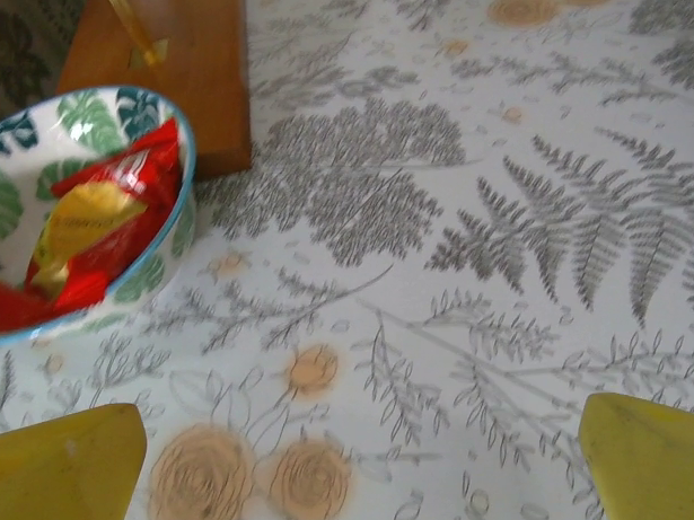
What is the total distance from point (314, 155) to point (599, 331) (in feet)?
0.515

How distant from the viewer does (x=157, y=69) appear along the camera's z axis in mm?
276

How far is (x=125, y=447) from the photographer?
0.090 m

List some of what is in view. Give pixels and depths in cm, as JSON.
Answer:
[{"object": "wooden board", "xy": [202, 68], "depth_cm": 26.7}, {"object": "red snack packet", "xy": [111, 196], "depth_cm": 18.6}, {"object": "leaf-pattern bowl", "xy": [174, 231], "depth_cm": 16.4}]

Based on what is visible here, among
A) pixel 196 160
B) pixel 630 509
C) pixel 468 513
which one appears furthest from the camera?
pixel 196 160

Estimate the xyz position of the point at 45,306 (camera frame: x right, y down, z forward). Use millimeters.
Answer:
(-101, 15, 147)

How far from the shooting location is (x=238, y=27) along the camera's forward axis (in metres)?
0.289

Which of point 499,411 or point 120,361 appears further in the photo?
point 120,361

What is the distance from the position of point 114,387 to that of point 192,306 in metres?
0.046

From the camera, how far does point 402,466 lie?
15.0cm

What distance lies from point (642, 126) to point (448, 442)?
17.4 cm

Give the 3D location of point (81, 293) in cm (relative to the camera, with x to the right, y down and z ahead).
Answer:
(-8.3, 1.1, 13.8)

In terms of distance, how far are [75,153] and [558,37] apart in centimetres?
26.7

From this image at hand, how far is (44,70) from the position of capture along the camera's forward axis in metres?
0.348

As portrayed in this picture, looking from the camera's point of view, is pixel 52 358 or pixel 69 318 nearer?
pixel 69 318

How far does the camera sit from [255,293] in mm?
197

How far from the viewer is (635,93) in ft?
0.713

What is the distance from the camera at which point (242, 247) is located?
211 millimetres
